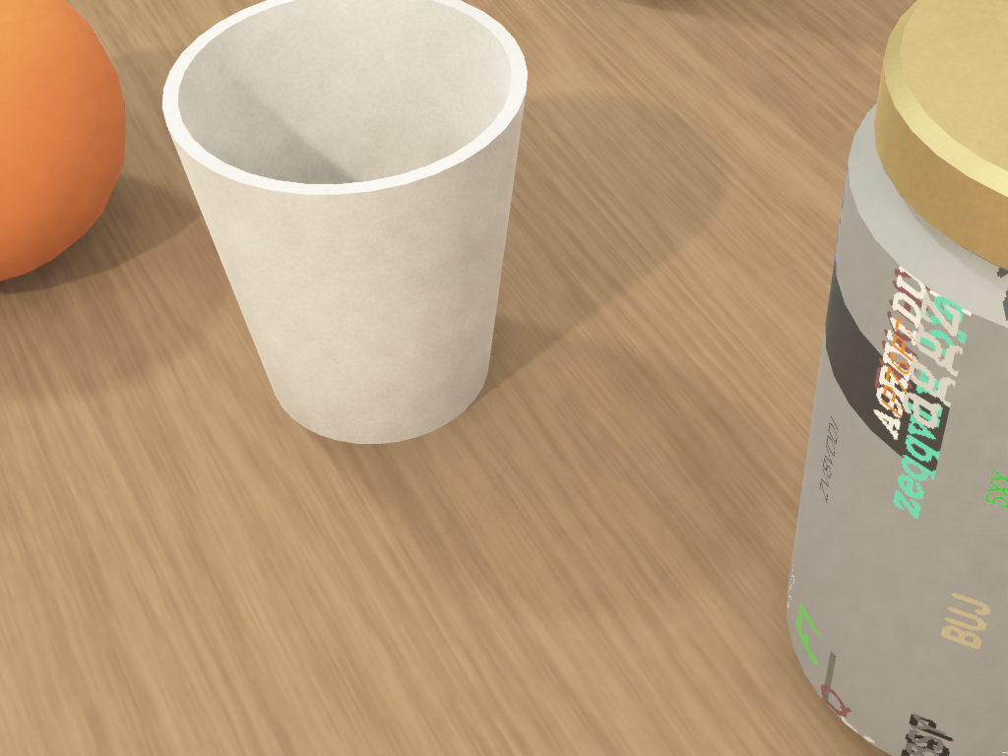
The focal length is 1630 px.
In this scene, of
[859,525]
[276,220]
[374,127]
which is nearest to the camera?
[859,525]

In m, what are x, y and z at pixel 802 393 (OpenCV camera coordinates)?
(0.067, 0.003, 0.364)

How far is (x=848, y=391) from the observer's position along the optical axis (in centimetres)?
25.2

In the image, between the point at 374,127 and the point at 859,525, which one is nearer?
the point at 859,525

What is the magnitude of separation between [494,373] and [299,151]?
0.066m

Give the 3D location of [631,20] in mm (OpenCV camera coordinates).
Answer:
(37, -104, 474)

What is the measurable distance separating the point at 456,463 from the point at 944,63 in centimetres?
15.8

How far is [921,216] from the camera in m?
0.222

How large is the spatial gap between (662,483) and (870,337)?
0.367ft

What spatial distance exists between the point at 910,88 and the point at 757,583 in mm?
133

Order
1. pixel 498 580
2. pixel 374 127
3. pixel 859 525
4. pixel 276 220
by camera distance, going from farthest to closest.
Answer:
1. pixel 374 127
2. pixel 498 580
3. pixel 276 220
4. pixel 859 525

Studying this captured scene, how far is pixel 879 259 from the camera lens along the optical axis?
23.0cm

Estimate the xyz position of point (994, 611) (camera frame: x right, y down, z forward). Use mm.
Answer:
(76, 36, 253)

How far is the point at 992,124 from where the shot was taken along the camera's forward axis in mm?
215

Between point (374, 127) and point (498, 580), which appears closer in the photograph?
point (498, 580)

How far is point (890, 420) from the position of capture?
0.243m

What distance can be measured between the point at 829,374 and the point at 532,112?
0.201 metres

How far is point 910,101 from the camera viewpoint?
22.0 centimetres

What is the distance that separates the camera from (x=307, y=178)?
36.6 cm

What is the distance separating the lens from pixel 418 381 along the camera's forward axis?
1.126 ft

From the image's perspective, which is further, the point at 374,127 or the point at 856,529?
the point at 374,127

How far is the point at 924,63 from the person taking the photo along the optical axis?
0.225 meters

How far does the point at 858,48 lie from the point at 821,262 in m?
0.094
